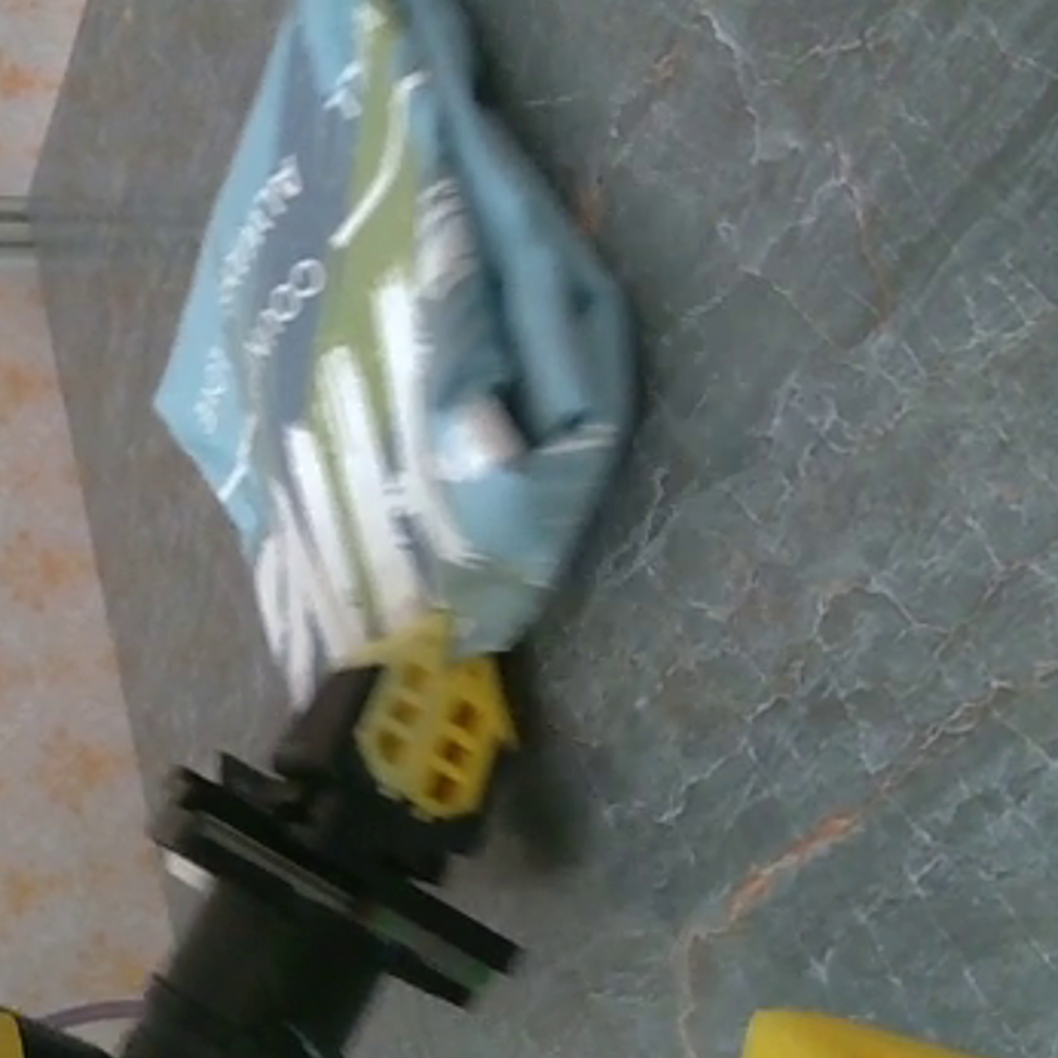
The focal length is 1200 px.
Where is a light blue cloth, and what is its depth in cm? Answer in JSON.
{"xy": [402, 380], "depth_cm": 33.2}
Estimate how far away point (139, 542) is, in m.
0.713
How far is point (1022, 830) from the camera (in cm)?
23.1
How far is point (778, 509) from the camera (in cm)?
27.5
